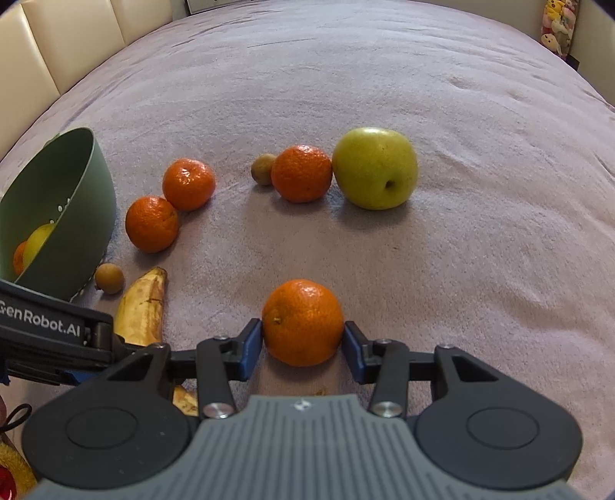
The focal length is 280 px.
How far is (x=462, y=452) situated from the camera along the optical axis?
0.040 m

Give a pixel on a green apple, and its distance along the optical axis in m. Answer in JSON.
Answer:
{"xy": [374, 173], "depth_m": 0.180}

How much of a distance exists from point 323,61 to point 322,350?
0.446 m

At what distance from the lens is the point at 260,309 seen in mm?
182

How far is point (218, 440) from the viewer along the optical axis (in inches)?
1.84

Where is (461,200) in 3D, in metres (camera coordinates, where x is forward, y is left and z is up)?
(0.206, -0.129, 0.047)

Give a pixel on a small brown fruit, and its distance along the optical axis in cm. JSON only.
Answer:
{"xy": [109, 278], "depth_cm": 19.2}

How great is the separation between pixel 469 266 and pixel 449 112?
0.691ft

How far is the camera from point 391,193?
0.186 m

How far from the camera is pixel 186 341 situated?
17.4cm

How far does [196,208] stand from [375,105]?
227 millimetres

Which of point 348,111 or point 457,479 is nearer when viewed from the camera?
point 457,479

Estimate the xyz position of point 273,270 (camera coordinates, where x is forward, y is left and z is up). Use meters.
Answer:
(0.196, 0.020, -0.008)

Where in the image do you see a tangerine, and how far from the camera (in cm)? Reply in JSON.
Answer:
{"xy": [303, 321], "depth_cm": 12.5}

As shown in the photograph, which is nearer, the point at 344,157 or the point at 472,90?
the point at 344,157

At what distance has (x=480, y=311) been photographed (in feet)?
0.522

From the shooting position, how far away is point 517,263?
0.170 meters

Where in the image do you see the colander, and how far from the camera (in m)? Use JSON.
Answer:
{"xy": [77, 215], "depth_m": 0.162}

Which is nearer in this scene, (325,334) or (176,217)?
(325,334)

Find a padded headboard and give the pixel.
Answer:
[77,34]

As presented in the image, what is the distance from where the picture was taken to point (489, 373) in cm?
6.7

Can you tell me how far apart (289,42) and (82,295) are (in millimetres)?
574
